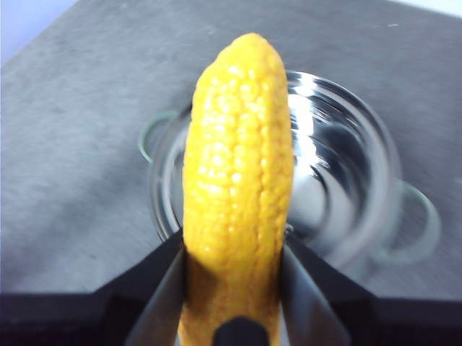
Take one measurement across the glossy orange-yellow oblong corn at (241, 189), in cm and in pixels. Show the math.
Real size ≈ 3.5 cm
Endpoints: (183, 188), (291, 191)
Size in pixels = sqrt((291 - 183)^2 + (191 - 188)^2) = 108 px
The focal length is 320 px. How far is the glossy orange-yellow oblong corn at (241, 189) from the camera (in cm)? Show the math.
Depth = focal length * real size / size in pixels = 320 * 3.5 / 108 = 10.4 cm
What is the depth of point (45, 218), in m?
0.494
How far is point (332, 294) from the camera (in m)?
0.082
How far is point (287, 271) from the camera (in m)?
0.109
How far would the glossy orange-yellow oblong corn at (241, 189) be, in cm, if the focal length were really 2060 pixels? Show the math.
Depth = focal length * real size / size in pixels = 2060 * 3.5 / 108 = 66.8 cm
